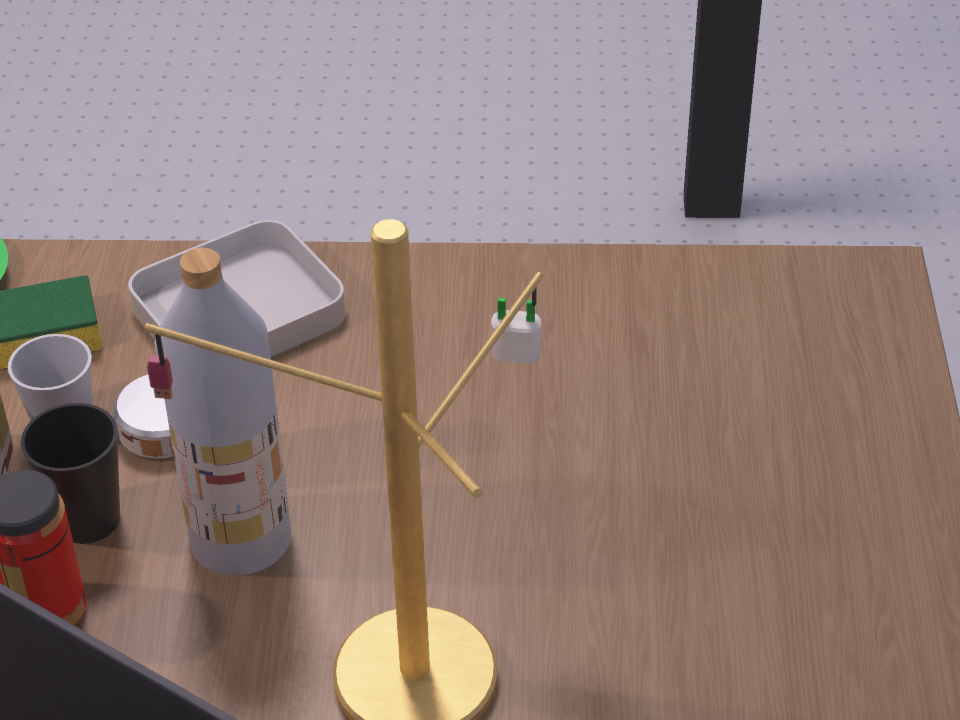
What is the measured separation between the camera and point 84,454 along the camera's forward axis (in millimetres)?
1655

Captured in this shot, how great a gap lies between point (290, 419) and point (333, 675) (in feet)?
1.01

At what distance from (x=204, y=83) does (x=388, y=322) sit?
7.126ft

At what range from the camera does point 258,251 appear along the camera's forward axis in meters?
1.93

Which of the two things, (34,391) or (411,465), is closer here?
(411,465)

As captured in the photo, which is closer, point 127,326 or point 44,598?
point 44,598

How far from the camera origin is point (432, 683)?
4.968ft

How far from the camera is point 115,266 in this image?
1920 millimetres

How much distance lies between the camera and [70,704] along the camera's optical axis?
1321mm

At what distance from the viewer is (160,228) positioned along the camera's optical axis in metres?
3.04

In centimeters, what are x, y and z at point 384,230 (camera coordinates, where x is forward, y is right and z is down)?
(121.9, -6.1, -8.3)

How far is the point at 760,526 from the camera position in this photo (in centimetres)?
165.1

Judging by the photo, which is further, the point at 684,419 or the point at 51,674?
the point at 684,419

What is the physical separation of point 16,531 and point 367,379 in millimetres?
419

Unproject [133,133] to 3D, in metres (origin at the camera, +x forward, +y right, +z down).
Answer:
(3.234, -0.587, -0.384)

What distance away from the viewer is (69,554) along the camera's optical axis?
1532 mm

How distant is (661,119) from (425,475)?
1664 mm
